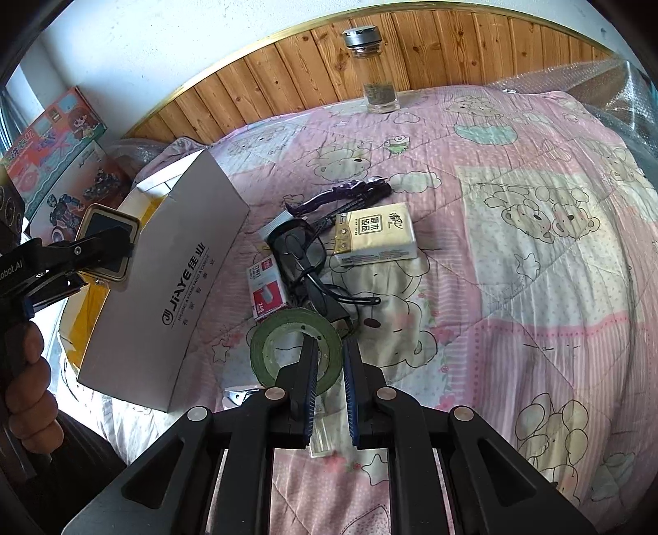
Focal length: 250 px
The tissue pack at (376,235) to the red-and-white staple box at (265,284), how far?
11.8 cm.
Which has the lower depth value, the red-and-white staple box or the bed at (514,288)?
The bed.
Before I do anything, I need to know how wide the tissue pack is.
7.3 cm.
